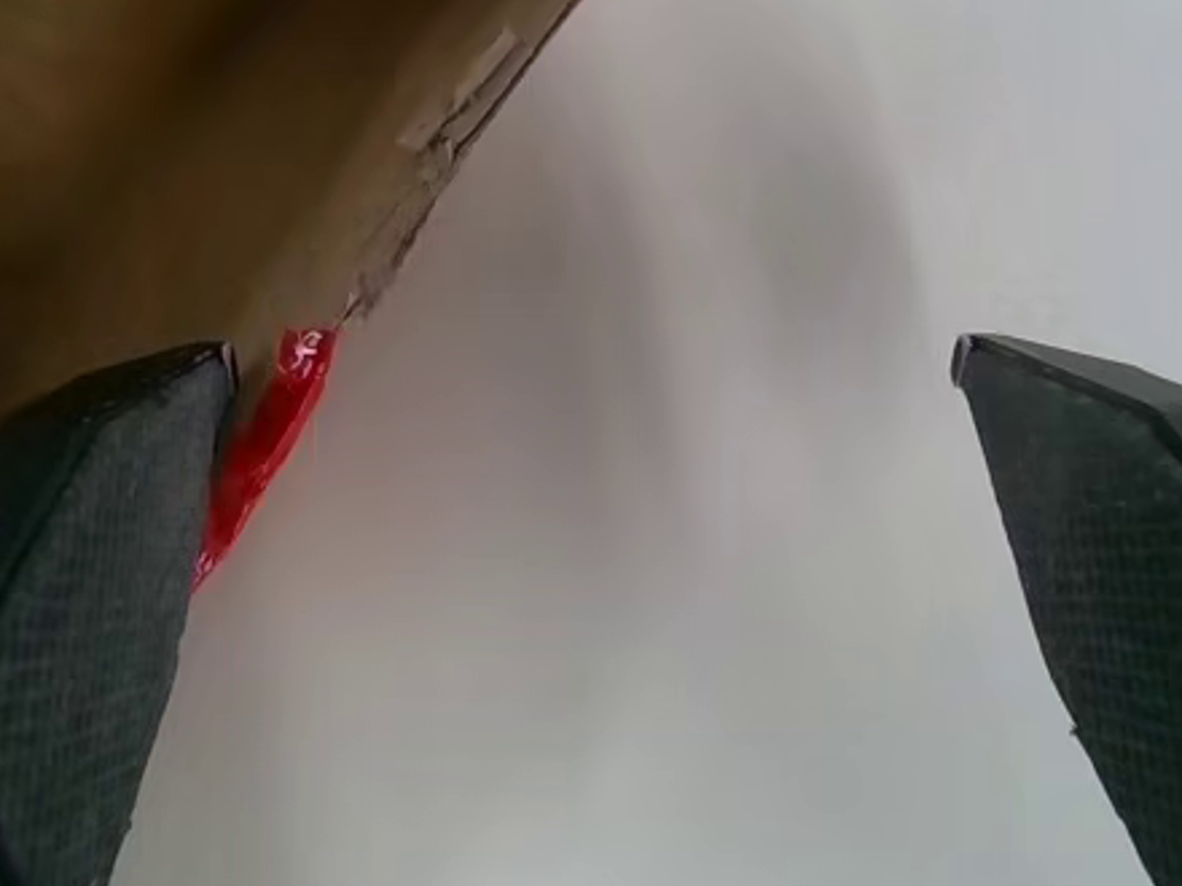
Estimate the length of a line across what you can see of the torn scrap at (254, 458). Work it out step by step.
Actual size ≈ 2.5 cm
Edges: (197, 572), (322, 328)
Size in the image = √((322 − 197)² + (572 − 328)²) = 274 px
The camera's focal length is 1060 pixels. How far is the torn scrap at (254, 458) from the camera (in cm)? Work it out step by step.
Distance = focal length × actual size / size in the image = 1060 × 2.5 / 274 = 9.7 cm
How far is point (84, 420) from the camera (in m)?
0.07
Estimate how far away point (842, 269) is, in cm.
13.8
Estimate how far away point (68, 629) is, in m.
0.07
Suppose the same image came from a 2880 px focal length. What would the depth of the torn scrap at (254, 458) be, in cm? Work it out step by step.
Distance = focal length × actual size / size in the image = 2880 × 2.5 / 274 = 26.3 cm
